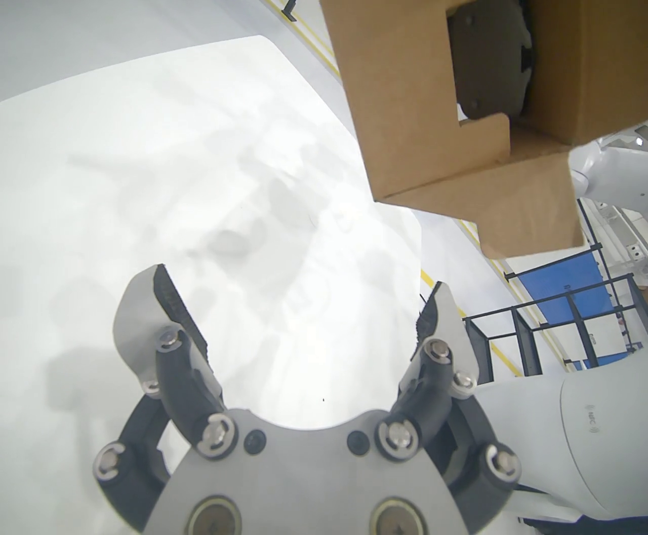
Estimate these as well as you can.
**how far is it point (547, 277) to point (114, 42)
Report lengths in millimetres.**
4523 millimetres

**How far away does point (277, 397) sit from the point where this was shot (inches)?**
9.4 inches

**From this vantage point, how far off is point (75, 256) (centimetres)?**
17.4 centimetres

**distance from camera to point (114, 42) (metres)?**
0.956 metres

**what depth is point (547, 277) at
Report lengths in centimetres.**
294.1 centimetres

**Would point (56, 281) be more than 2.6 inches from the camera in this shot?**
yes

